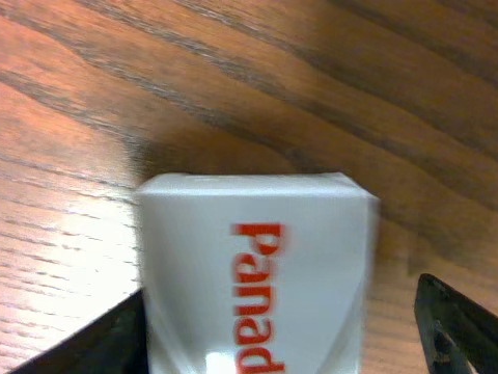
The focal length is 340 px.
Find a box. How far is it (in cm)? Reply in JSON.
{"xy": [258, 240], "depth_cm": 7.7}
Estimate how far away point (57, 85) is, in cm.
8.4
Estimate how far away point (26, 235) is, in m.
0.09
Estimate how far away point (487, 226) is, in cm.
10.6
